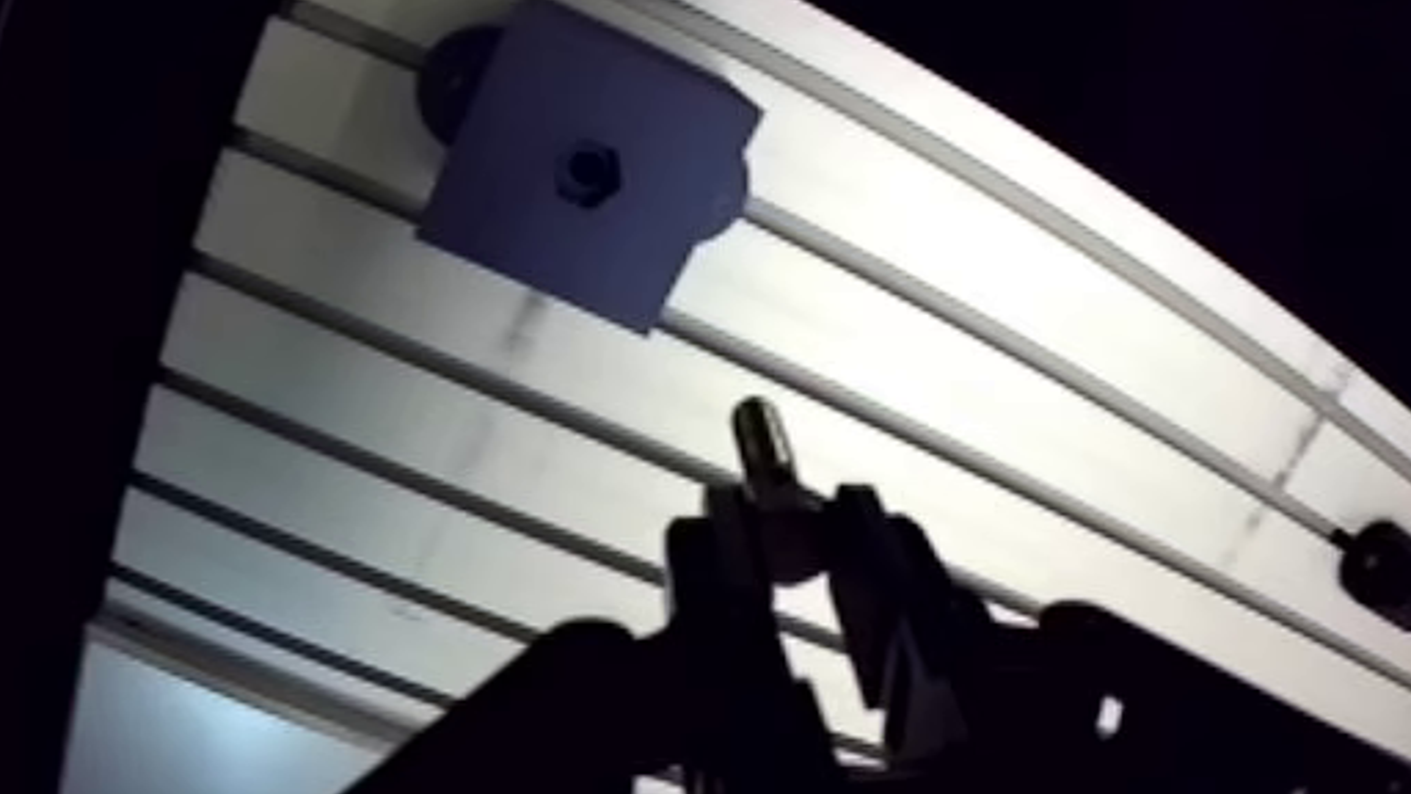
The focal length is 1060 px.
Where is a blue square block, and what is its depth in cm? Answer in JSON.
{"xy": [626, 241], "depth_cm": 29.7}
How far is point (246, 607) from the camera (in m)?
0.433
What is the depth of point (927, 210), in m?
0.366
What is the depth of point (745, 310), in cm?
38.1
